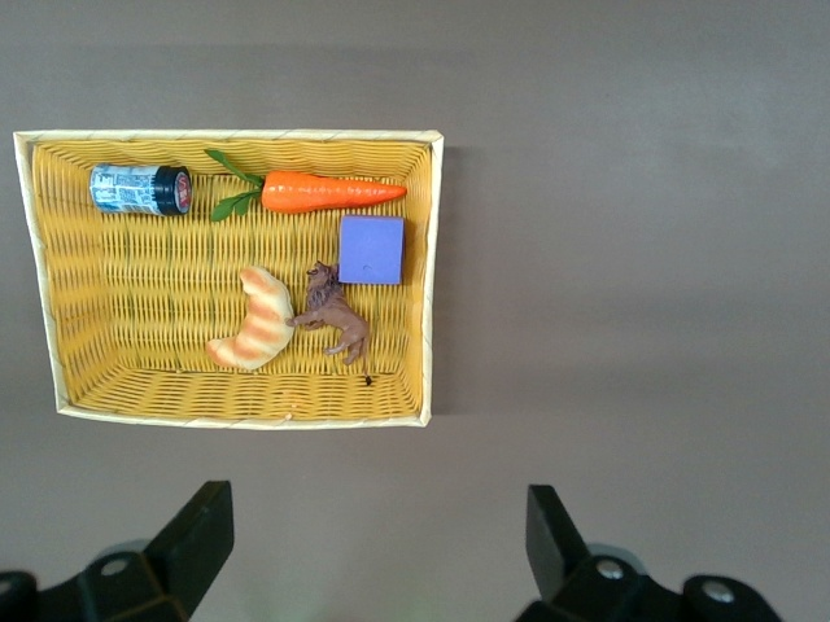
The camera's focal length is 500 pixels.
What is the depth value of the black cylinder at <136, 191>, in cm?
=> approximately 47.6 centimeters
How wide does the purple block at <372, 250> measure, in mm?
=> approximately 62 millimeters
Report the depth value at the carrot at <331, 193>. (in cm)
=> approximately 50.2 centimeters
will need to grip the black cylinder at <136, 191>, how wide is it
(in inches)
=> approximately 1.8 inches
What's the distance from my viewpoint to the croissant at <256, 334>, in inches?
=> approximately 20.6 inches
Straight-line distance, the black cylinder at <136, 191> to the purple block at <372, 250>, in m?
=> approximately 0.232 meters
